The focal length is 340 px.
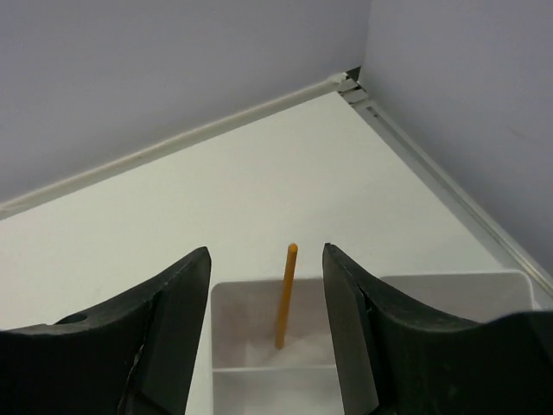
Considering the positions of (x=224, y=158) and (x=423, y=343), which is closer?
(x=423, y=343)

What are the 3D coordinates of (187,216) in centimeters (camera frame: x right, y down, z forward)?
(-10.3, 0.7, 38.7)

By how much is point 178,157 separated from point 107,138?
93mm

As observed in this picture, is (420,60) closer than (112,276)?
No

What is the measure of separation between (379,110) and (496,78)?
17.8cm

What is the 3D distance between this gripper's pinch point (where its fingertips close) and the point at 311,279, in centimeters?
6.3

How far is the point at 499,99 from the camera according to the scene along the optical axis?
1.120 ft

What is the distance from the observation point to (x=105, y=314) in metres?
0.077

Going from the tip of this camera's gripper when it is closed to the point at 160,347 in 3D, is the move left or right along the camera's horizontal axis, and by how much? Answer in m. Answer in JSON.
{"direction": "left", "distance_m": 0.025}

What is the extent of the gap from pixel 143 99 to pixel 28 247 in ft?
0.697

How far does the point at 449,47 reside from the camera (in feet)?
1.212

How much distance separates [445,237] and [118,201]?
37.1 cm

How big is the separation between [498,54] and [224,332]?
35.0 cm

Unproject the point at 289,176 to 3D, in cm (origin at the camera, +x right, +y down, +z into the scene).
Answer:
(1.3, -4.0, 41.3)

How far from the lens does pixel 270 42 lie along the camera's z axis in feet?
1.420

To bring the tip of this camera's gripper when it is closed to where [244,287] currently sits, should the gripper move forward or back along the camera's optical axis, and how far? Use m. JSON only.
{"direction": "forward", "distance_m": 0.058}

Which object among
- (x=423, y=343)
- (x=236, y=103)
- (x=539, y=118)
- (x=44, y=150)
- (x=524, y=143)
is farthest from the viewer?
(x=236, y=103)

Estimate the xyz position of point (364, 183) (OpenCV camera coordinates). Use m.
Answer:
(0.102, -0.031, 0.404)

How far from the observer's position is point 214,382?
197 mm

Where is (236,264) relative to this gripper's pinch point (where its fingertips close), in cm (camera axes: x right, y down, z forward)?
(-3.8, 3.7, 20.4)

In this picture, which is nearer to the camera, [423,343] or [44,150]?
[423,343]

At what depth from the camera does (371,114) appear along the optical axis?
0.492m

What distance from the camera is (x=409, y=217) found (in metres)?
0.377

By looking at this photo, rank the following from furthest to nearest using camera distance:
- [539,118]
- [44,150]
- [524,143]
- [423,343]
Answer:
[44,150], [524,143], [539,118], [423,343]

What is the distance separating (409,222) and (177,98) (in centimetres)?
32.1

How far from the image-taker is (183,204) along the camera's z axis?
0.397 m

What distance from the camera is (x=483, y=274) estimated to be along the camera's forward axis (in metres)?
0.200
